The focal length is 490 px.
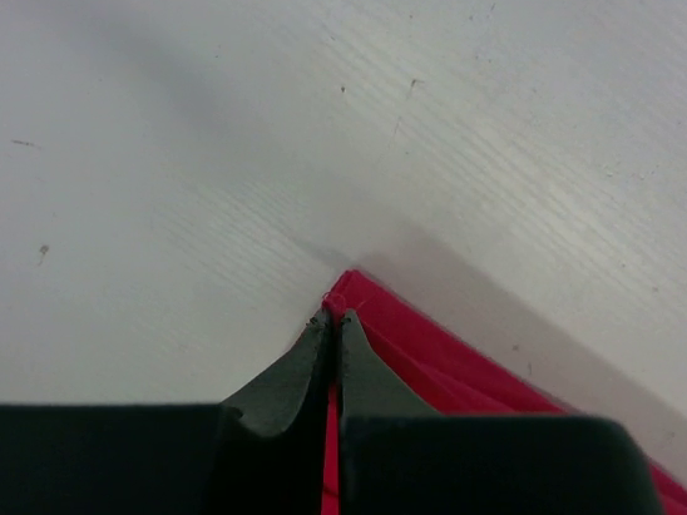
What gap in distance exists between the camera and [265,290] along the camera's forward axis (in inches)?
8.87

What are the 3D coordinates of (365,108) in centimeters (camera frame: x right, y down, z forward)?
(0.9, -6.2, 20.4)

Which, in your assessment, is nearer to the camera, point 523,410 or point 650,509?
point 650,509

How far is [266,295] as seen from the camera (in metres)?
0.226

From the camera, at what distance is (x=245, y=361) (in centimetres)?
23.4

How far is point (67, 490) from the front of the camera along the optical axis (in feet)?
0.102

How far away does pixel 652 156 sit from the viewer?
19.6cm

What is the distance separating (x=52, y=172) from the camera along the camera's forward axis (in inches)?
8.82

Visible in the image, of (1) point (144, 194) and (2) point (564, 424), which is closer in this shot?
(2) point (564, 424)

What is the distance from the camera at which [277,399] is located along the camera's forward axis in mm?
84

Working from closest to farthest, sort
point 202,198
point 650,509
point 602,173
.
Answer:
point 650,509, point 602,173, point 202,198

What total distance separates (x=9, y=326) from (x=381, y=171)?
7.77 inches

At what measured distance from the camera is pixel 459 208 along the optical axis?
20.8 centimetres

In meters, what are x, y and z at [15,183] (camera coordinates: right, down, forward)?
(-0.150, -0.034, 0.227)

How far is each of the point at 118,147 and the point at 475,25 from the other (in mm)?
160

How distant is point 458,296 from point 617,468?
0.618 ft

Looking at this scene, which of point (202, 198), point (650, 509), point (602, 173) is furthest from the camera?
point (202, 198)

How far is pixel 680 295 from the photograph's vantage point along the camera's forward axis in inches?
8.10

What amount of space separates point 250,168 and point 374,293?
0.253 feet

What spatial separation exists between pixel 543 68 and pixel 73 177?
0.208 metres

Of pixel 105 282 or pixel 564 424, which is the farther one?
pixel 105 282

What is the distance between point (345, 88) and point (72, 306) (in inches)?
6.49

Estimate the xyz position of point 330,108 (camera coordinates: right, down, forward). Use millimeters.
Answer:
(-5, -62, 206)
